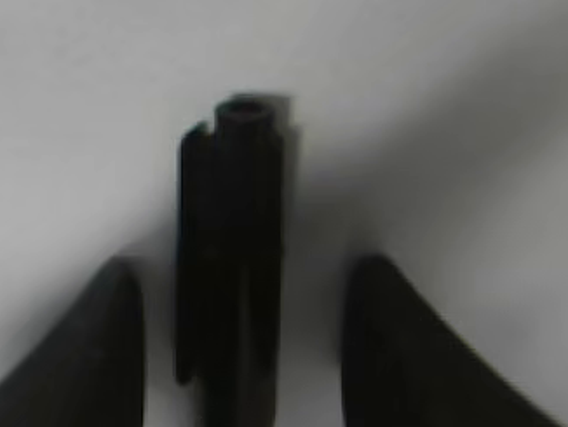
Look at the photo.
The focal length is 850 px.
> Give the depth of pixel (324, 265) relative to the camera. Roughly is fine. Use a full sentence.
The depth of pixel (324, 265) is 112 mm.
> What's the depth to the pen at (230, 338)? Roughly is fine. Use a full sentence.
From the viewpoint of this photo, the pen at (230, 338) is 108 mm away.
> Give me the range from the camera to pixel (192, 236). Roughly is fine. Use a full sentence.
The distance from the camera to pixel (192, 236) is 105 mm.
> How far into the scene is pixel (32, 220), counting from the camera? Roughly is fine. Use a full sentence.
The camera sees pixel (32, 220) at a depth of 110 mm.
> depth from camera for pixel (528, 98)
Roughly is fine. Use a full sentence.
Along the camera's viewing axis, pixel (528, 98) is 100 mm out.
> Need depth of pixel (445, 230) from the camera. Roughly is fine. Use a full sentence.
In camera coordinates, pixel (445, 230) has a depth of 109 mm.
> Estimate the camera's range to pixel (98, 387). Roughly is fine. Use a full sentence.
The estimated depth of pixel (98, 387) from the camera is 91 mm.
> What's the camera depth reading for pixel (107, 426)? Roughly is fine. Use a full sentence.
Measured from the camera, pixel (107, 426) is 97 mm away.
